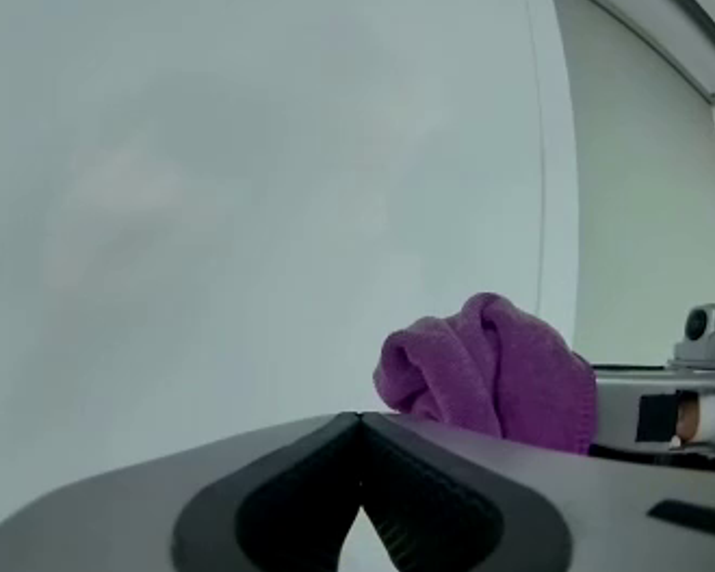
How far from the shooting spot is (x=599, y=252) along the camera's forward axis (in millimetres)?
791

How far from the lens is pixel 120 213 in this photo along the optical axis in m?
0.376

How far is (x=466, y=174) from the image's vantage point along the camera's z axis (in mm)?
499

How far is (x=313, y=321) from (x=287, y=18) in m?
0.493

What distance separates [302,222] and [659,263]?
118.8 cm

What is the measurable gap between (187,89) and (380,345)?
0.468 m

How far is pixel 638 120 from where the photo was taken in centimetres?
89.8

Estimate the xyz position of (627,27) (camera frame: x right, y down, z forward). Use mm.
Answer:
(1230, -1141, 956)

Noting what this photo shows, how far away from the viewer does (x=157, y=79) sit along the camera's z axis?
0.387 metres

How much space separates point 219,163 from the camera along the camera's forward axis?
409mm

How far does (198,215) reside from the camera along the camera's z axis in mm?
401

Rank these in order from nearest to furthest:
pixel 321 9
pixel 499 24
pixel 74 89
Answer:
pixel 74 89, pixel 321 9, pixel 499 24

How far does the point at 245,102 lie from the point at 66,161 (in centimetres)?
28.0

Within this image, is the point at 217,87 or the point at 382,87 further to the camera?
the point at 382,87

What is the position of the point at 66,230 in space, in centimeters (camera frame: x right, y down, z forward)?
(-40.0, -6.8, 35.7)

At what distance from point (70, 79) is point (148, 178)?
24.1cm

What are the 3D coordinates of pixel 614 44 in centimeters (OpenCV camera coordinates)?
(104.3, -95.0, 90.7)

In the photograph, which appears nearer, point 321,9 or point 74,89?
point 74,89

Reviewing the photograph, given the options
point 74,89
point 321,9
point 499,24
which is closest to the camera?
point 74,89

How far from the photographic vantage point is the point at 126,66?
1.229 ft

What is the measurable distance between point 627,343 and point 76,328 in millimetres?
1265

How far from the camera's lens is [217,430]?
401mm

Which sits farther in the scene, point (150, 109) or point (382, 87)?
point (382, 87)
